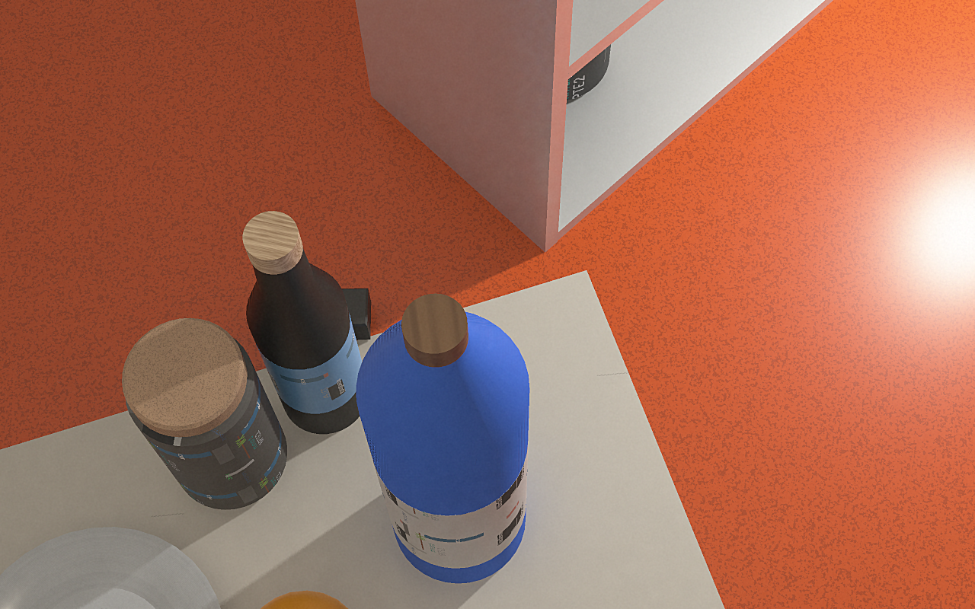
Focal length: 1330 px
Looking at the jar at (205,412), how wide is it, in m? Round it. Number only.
0.07
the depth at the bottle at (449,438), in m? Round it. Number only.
0.64
